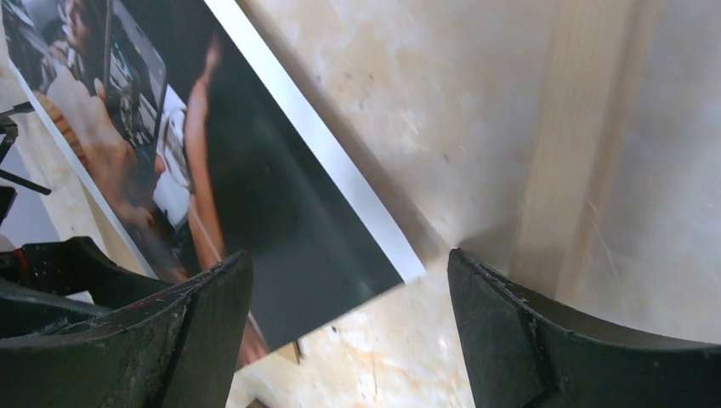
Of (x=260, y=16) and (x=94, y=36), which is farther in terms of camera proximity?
(x=94, y=36)

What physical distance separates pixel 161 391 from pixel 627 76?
137mm

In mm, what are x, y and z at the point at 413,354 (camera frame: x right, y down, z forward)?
(27, 75, 186)

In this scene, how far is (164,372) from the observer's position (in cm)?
7.9

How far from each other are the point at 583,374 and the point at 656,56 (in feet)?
0.271

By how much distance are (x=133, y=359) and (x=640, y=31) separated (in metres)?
0.137

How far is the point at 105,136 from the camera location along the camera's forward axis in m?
0.310

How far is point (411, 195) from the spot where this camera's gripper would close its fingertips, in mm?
35

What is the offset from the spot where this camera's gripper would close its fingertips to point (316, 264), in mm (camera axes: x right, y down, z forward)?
(-20, 12, 54)

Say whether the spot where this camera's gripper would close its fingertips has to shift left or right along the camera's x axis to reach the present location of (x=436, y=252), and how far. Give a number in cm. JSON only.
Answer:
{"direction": "right", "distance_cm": 3.6}

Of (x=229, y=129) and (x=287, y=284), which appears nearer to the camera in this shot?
(x=229, y=129)

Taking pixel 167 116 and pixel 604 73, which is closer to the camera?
pixel 604 73

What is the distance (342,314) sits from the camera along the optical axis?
0.206 meters

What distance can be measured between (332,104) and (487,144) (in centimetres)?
6.9

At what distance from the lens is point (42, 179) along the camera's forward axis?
19.78 inches

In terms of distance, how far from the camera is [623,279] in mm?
115

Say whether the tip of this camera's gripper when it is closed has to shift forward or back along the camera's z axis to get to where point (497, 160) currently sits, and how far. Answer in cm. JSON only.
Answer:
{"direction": "back", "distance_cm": 2.3}

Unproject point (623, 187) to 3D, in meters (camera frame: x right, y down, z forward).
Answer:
(0.077, -0.006, 0.107)

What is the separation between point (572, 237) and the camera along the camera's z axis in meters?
0.120

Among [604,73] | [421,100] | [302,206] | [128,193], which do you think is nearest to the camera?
[604,73]

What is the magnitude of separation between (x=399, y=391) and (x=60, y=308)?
0.215 m

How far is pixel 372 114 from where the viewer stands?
149 mm

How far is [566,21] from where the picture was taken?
3.96 inches

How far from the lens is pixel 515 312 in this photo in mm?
87

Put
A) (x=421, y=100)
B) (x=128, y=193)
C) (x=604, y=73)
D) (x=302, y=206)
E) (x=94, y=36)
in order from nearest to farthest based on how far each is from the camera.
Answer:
(x=604, y=73)
(x=421, y=100)
(x=302, y=206)
(x=94, y=36)
(x=128, y=193)

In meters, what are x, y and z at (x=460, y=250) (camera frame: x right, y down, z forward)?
(0.039, 0.017, 0.146)

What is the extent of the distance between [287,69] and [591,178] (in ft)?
0.424
